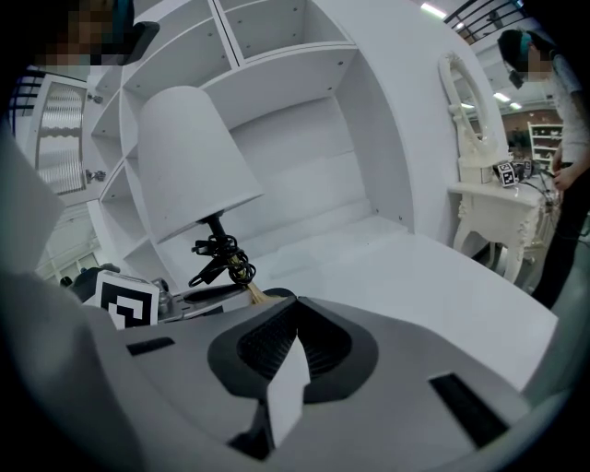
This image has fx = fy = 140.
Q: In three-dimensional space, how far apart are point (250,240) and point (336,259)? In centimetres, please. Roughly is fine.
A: ~36 centimeters.
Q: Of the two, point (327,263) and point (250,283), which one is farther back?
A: Point (327,263).
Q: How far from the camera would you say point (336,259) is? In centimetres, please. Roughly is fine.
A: ~36 centimeters.
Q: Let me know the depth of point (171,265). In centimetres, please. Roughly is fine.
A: ~33 centimeters.
